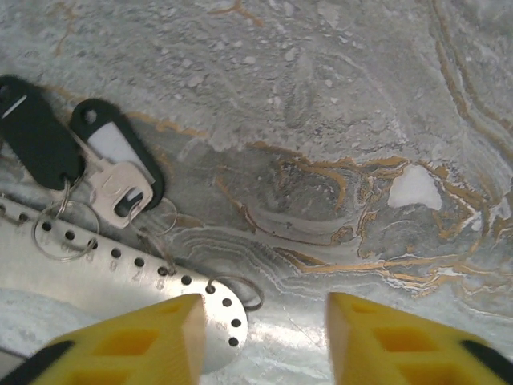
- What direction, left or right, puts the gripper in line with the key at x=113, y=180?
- left
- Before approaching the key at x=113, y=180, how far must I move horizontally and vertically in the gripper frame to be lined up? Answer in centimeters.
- left 6 centimeters; up 2 centimeters
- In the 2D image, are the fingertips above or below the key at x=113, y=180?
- below
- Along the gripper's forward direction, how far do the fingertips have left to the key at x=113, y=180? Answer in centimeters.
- 5 centimeters
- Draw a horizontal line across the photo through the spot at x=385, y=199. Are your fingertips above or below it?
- below
